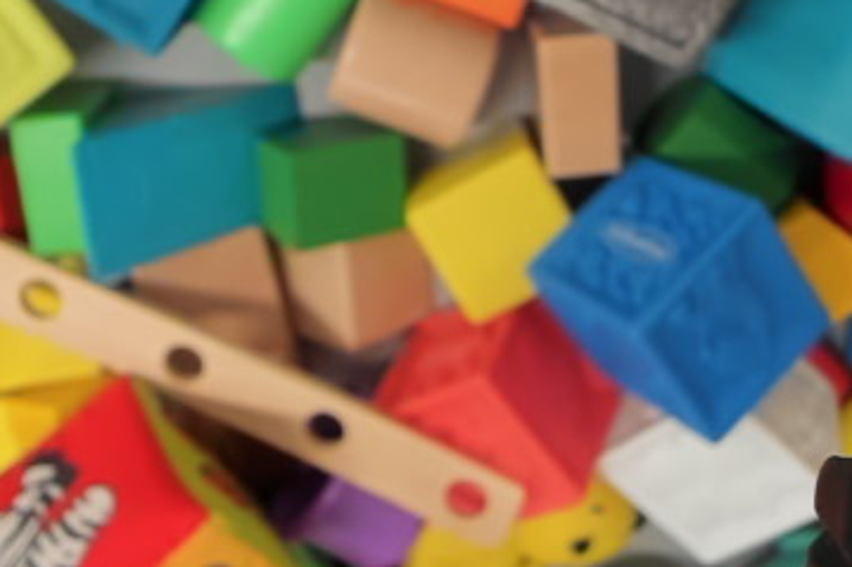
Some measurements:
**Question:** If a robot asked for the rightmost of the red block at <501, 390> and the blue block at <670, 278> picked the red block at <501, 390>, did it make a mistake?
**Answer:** Yes

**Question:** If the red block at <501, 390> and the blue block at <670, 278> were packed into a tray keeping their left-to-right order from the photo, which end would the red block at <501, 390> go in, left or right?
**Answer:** Left

